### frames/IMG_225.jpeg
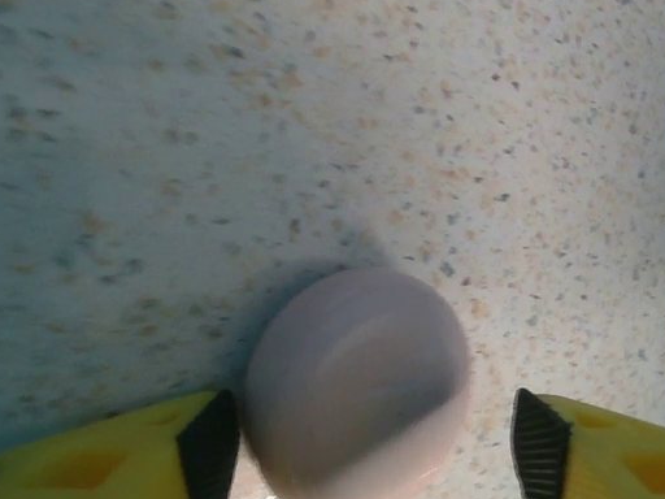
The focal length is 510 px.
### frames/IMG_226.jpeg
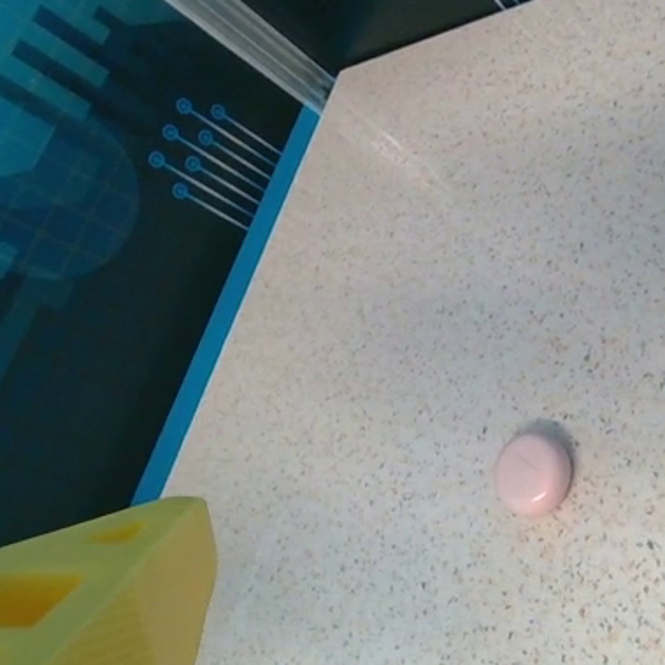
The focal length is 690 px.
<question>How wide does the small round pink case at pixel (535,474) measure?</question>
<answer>45 mm</answer>
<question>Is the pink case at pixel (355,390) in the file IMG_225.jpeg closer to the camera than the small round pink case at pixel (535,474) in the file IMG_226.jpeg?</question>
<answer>Yep</answer>
